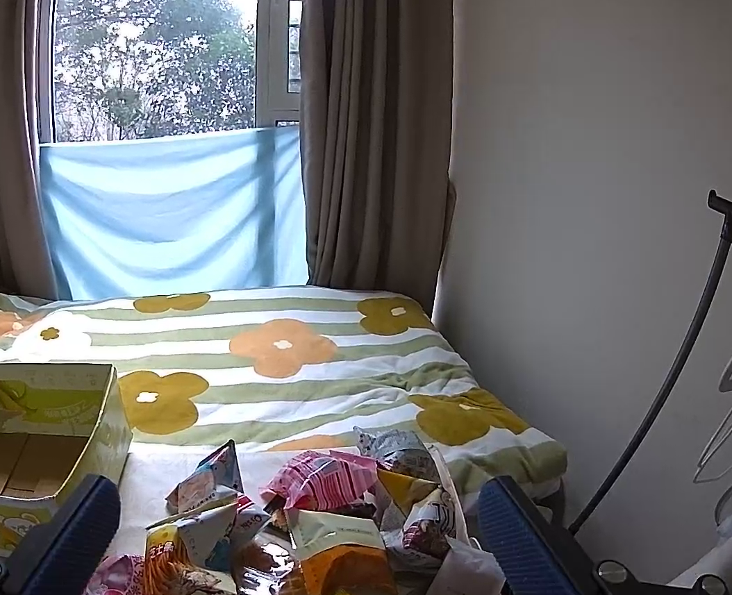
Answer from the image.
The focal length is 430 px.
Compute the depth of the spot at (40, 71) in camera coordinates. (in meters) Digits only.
1.12
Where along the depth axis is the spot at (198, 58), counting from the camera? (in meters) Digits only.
1.38
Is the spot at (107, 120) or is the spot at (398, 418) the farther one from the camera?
spot at (107, 120)
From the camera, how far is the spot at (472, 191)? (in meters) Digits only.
1.38
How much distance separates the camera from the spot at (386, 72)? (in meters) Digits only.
1.37
